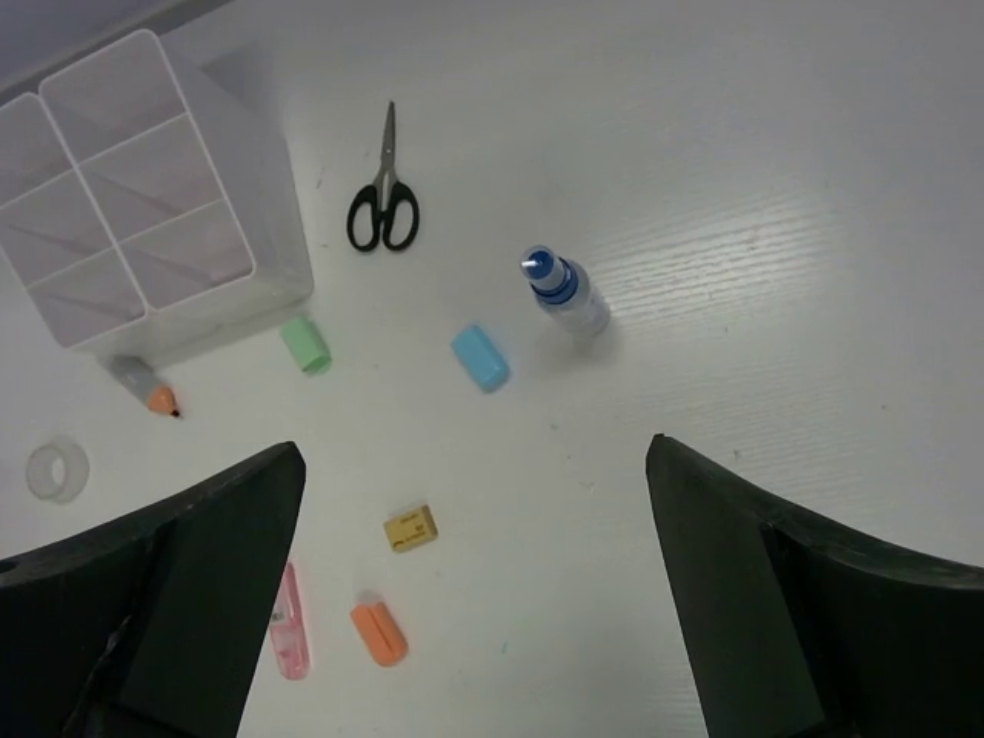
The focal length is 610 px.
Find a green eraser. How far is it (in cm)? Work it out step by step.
Location: (302, 337)
Opposite edges: (292, 320), (322, 372)
Span in the image = √((322 − 292)² + (372 − 320)²) = 60 px
Real span ≈ 4.5 cm
Distance = focal length × real span / span in the image = 610 × 4.5 / 60 = 45.8 cm
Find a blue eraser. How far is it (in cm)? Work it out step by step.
Location: (477, 352)
Opposite edges: (461, 333), (500, 384)
Span in the image = √((500 − 461)² + (384 − 333)²) = 64 px
Real span ≈ 4.4 cm
Distance = focal length × real span / span in the image = 610 × 4.4 / 64 = 41.9 cm
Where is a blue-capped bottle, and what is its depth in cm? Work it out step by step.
Location: (565, 292)
Opposite edges: (540, 307), (586, 276)
Span in the image = √((586 − 540)² + (307 − 276)²) = 55 px
Real span ≈ 3.0 cm
Distance = focal length × real span / span in the image = 610 × 3.0 / 55 = 33.3 cm
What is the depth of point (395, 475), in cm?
43.7
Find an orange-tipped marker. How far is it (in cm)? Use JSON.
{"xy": [128, 369], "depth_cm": 51.5}
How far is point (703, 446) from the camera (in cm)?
37.5
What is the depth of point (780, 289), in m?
0.37
